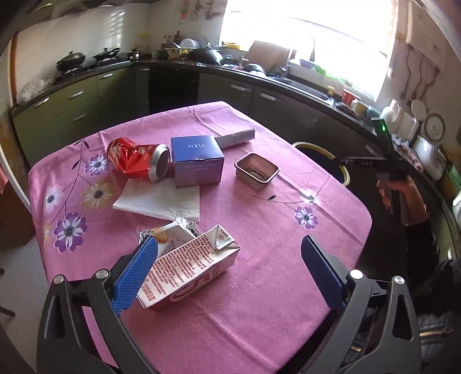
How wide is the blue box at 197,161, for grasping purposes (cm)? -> That'd be about 7.8 centimeters.
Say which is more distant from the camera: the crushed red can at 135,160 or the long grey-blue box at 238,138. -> The long grey-blue box lies farther out.
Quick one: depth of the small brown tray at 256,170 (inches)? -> I'd estimate 13.7 inches.
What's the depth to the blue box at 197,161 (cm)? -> Somewhere near 25.6 centimeters.
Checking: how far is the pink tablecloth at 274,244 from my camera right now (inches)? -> Depth: 9.4 inches.
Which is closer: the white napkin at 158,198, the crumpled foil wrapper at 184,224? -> It looks like the crumpled foil wrapper is nearer.
